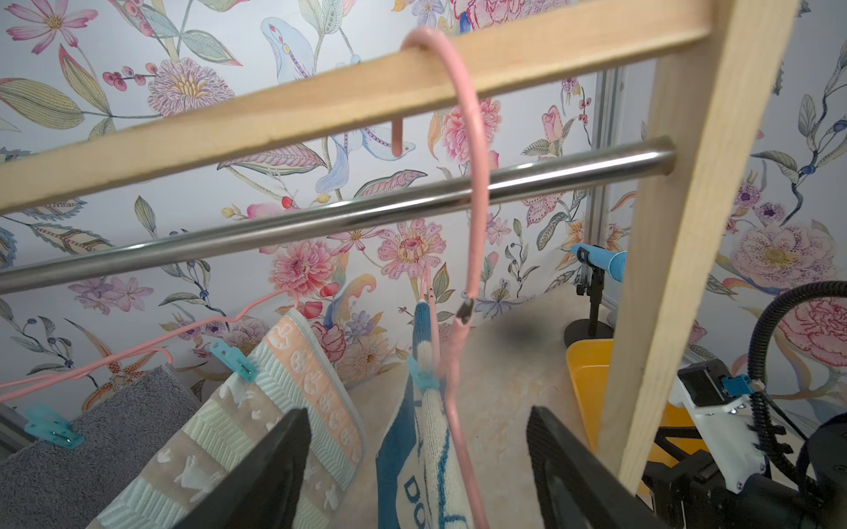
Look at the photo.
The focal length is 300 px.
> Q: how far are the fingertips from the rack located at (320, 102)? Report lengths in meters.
~0.095 m
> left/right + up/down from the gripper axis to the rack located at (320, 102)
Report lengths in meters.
left 0.027 m; up 0.087 m
